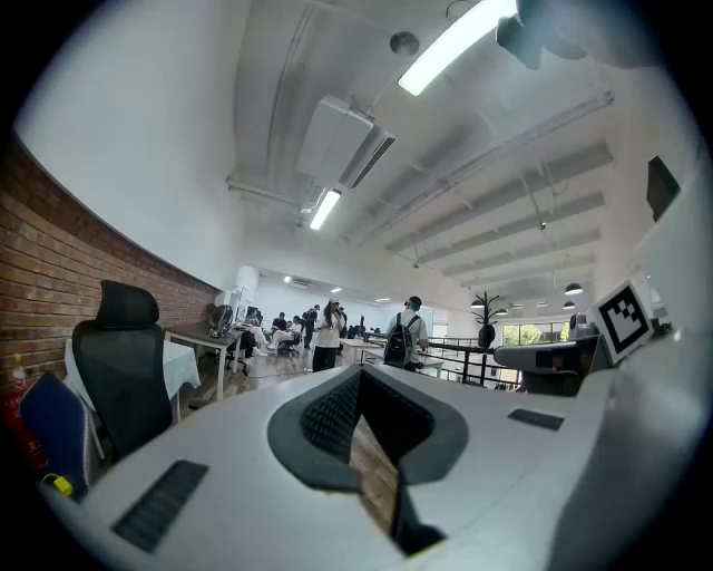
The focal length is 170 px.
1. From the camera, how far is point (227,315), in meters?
The range from the camera to point (227,315) is 1.96 m.
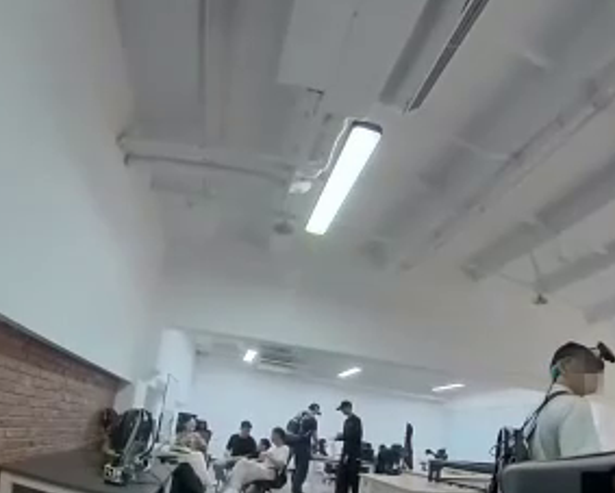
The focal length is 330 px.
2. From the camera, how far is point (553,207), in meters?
The range from the camera to point (553,207) is 3.16 m.
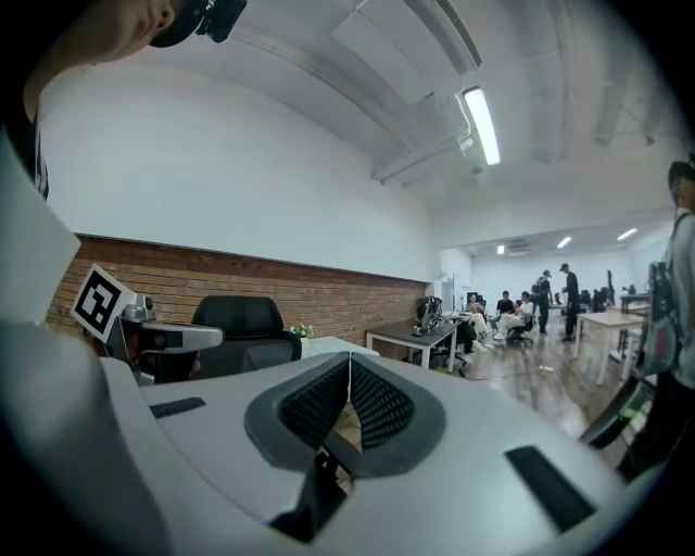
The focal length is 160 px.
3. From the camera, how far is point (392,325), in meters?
The range from the camera to point (392,325) is 2.10 m.
